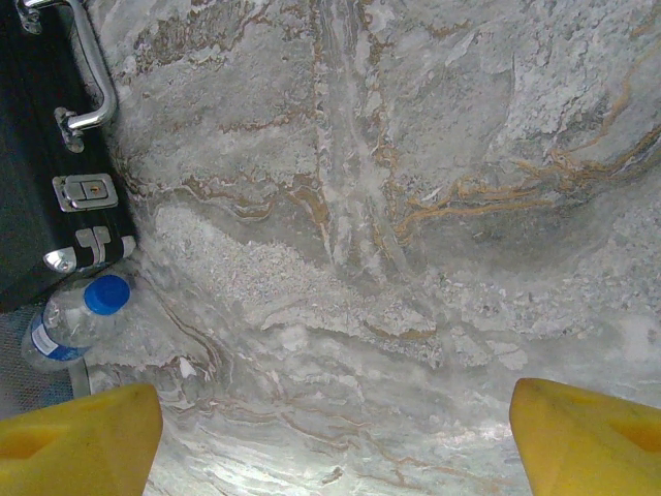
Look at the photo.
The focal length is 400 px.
**Question:** Who is nearer to the camera, pixel 66,281 or pixel 538,451?
**Answer:** Pixel 538,451.

**Question:** What's the camera's distance to pixel 223,288 in inches?
**Answer:** Approximately 10.9 inches.

**Question:** Out of pixel 286,468 and the blue-cap bottle, which is closer in?
**Answer:** Pixel 286,468.

